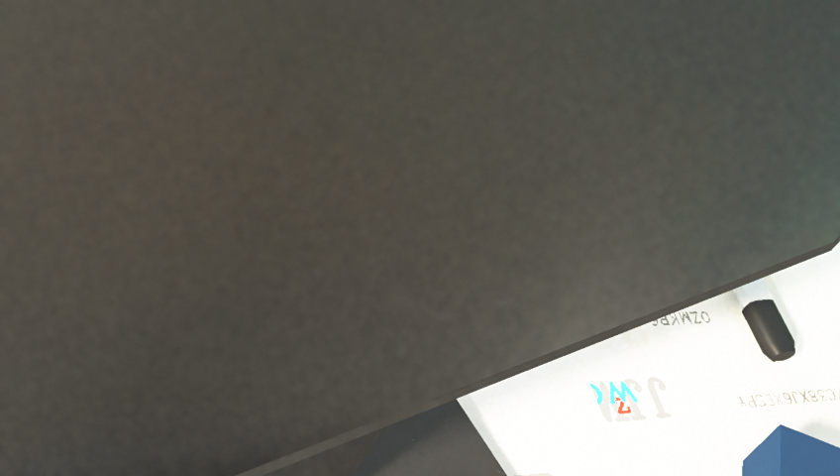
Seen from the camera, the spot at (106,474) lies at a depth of 0.501 metres.
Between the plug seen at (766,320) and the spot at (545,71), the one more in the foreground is the spot at (545,71).
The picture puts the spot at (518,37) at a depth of 0.416 metres.
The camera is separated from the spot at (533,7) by 0.408 metres.
